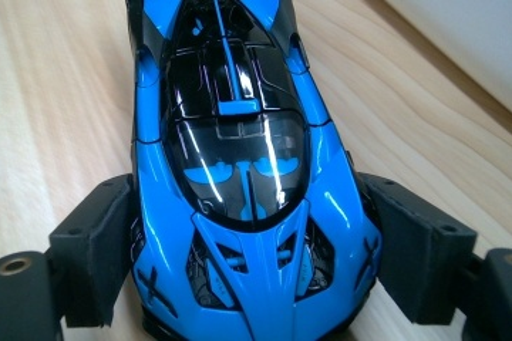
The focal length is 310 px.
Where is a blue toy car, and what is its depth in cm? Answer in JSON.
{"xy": [256, 249], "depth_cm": 6.9}
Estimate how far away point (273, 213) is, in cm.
7.2
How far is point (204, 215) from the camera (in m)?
0.07
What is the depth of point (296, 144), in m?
0.08
